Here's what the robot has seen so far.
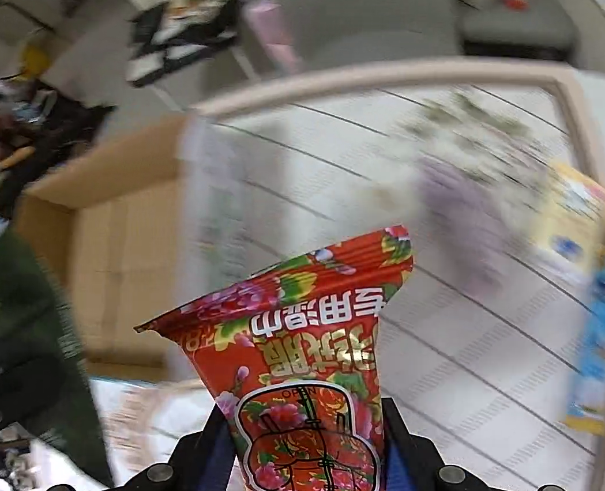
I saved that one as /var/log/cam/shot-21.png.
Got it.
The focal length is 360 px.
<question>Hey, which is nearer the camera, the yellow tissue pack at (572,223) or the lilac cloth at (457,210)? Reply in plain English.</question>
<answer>Comparing the yellow tissue pack at (572,223) and the lilac cloth at (457,210), the smaller distance from the camera belongs to the yellow tissue pack.</answer>
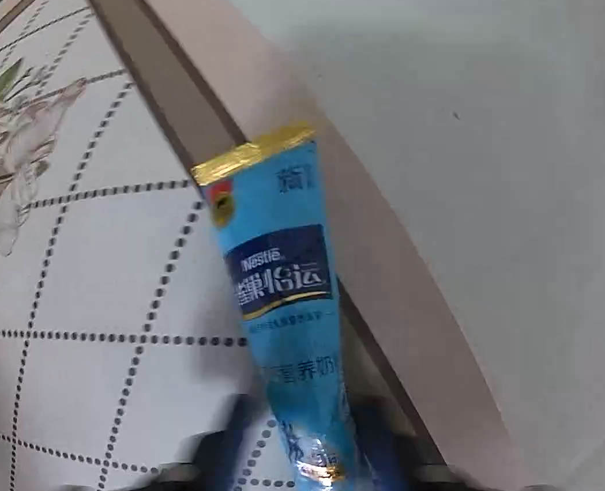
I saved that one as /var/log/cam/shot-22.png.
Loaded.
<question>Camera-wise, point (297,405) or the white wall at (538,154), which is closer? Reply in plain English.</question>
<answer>Between point (297,405) and the white wall at (538,154), the one that comes first in depth is point (297,405).</answer>
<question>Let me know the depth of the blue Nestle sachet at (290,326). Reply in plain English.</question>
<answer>The blue Nestle sachet at (290,326) appears at a camera distance of 0.096 meters.</answer>
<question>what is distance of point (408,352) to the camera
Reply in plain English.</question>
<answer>The z-distance from the camera to point (408,352) is 0.118 meters.</answer>
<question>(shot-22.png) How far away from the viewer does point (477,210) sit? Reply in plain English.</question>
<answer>Looking through the camera, point (477,210) is about 0.123 meters away.</answer>
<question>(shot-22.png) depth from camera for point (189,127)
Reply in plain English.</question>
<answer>The depth of point (189,127) is 0.127 meters.</answer>
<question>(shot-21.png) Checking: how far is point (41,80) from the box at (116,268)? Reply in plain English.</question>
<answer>The segment joining point (41,80) and the box at (116,268) has a length of 2.169 meters.</answer>
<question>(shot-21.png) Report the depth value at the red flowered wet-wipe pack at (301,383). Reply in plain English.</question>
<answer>The image puts the red flowered wet-wipe pack at (301,383) at a depth of 0.095 meters.</answer>
